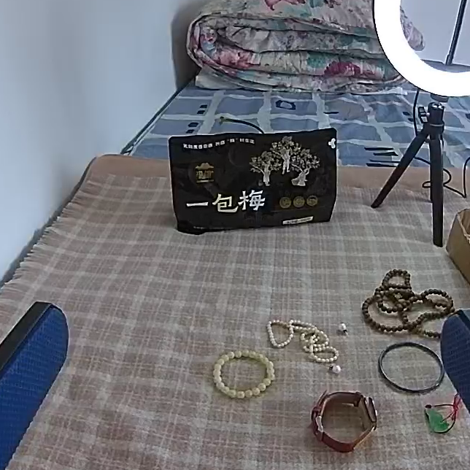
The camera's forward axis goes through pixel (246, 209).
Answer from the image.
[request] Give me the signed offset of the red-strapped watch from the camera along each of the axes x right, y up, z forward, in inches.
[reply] (3.4, -8.6, 14.3)
